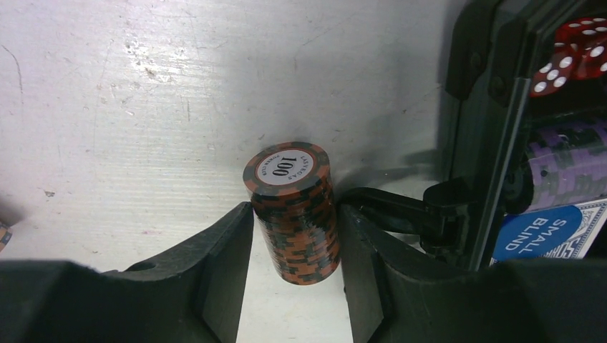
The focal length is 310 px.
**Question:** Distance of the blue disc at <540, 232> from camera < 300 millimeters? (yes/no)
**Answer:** Yes.

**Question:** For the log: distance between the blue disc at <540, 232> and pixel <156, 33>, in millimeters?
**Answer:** 210 millimeters.

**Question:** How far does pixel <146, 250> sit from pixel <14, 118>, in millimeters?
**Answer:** 100 millimeters.

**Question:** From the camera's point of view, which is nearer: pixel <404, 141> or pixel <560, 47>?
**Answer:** Pixel <560, 47>.

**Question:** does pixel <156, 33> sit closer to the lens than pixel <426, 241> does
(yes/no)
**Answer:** Yes.

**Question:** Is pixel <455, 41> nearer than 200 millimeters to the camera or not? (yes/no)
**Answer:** Yes.

